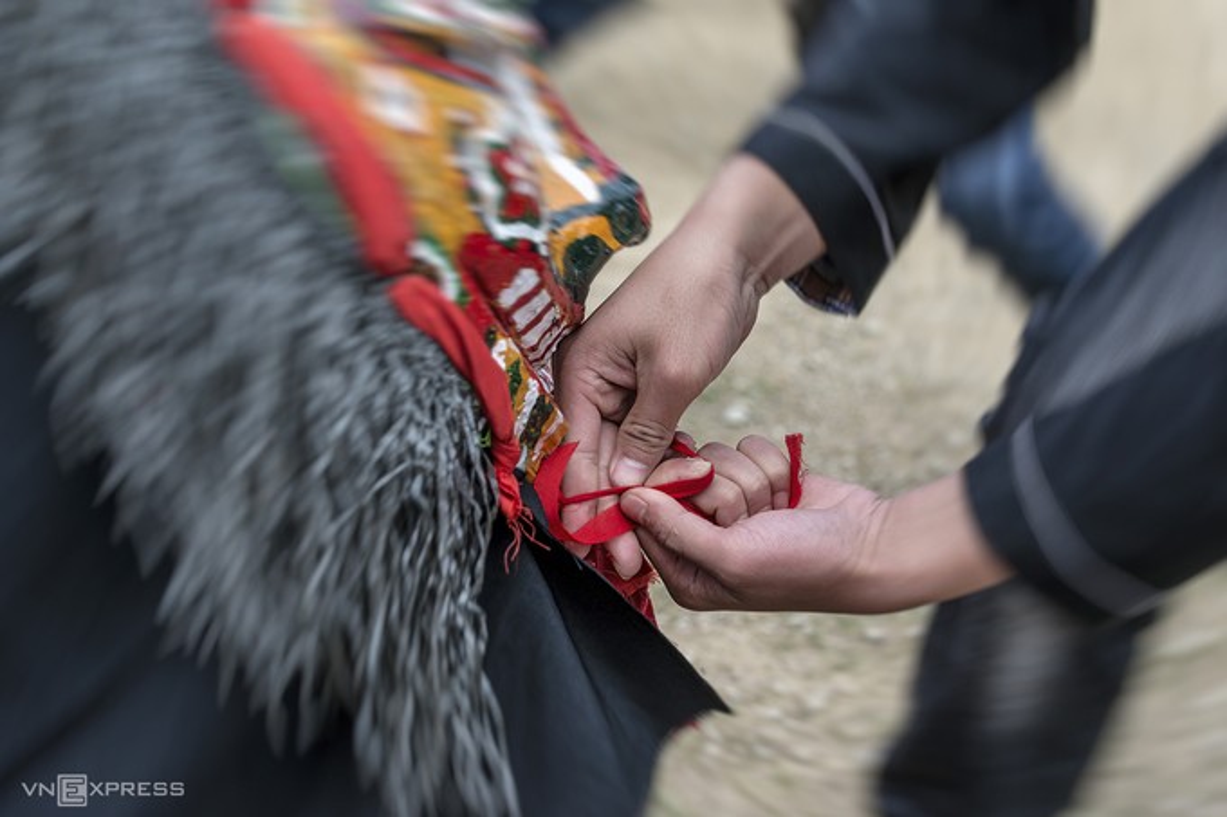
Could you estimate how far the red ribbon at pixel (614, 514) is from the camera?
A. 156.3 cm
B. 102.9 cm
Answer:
B. 102.9 cm
